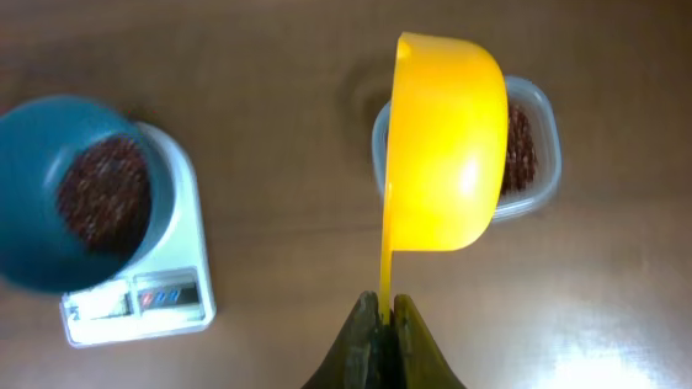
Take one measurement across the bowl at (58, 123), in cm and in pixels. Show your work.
Physical size ≈ 16.2 cm
Edges: (87, 100), (87, 287)
Apparent size = 287 − 100 = 187 px
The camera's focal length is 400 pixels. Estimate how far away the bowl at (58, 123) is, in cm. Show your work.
Distance = focal length × physical size ÷ apparent size = 400 × 16.2 ÷ 187 = 34.7 cm
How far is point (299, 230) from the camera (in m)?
0.426
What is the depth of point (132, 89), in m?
0.445
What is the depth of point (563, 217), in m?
0.415
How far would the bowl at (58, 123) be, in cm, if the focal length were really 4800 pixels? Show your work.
Distance = focal length × physical size ÷ apparent size = 4800 × 16.2 ÷ 187 = 415.8 cm
